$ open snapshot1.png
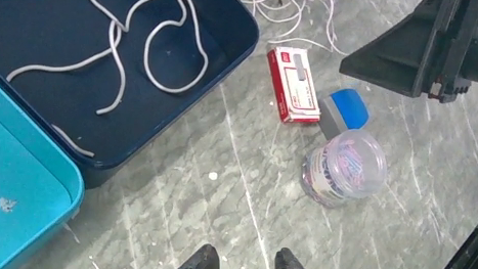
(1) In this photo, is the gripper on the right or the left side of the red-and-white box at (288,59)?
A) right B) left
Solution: B
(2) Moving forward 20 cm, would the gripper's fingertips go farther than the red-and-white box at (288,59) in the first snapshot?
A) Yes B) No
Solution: B
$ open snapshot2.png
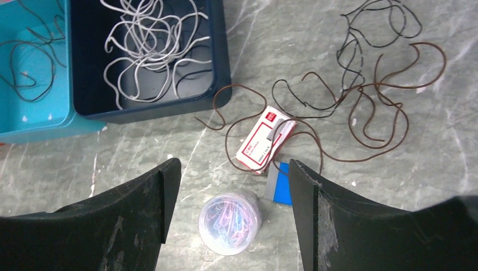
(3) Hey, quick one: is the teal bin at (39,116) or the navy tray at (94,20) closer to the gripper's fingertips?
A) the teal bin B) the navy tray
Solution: B
